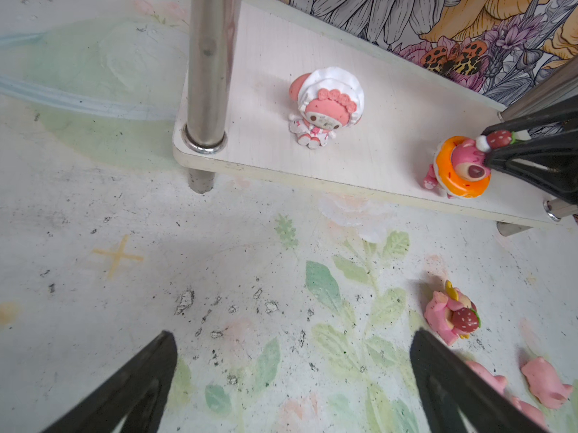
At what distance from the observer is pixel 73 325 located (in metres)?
0.167

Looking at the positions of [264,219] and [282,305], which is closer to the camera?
[282,305]

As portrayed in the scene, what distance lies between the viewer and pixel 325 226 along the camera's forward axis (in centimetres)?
26.8

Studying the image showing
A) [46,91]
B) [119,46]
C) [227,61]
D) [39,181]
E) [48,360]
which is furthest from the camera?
[119,46]

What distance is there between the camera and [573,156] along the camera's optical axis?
18.0cm

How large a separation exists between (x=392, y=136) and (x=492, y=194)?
0.498 feet

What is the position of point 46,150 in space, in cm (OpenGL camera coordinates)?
(-19.4, 5.0, -19.9)

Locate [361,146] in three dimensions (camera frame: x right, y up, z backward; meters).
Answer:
(0.072, 0.066, -0.239)

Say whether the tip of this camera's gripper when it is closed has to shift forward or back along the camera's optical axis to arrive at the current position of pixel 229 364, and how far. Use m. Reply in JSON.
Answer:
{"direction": "forward", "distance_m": 0.094}

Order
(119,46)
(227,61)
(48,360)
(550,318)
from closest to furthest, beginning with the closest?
(227,61)
(48,360)
(119,46)
(550,318)

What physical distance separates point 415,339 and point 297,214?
6.94 inches

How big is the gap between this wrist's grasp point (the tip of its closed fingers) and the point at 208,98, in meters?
0.130

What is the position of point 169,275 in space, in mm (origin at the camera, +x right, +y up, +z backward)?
(-94, -43, -197)

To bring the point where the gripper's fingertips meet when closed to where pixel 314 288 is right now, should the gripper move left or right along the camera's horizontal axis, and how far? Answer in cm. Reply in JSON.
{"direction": "right", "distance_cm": 2.2}

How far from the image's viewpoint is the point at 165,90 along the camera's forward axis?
0.259 meters

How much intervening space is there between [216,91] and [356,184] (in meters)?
0.133

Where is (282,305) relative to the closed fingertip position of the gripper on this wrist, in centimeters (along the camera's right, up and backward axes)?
(-0.8, -2.5, -12.3)

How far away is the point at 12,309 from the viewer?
16.0 centimetres

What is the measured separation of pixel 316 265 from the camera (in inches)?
9.68

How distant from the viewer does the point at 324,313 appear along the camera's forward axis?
230mm

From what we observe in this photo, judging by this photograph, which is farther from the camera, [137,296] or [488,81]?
[488,81]

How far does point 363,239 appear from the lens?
280mm

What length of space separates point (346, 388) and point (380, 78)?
32.2 cm

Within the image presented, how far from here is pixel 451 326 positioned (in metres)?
0.244

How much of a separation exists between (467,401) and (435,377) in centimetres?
1.5

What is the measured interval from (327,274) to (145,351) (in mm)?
185

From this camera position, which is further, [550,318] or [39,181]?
[550,318]
